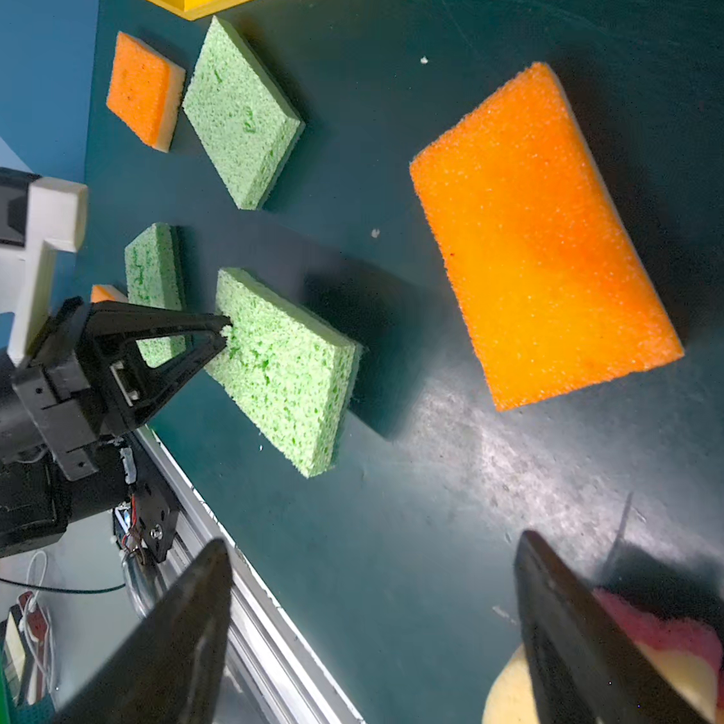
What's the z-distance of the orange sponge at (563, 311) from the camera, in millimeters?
approximately 163 mm
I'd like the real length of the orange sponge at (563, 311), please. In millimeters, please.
approximately 114 mm
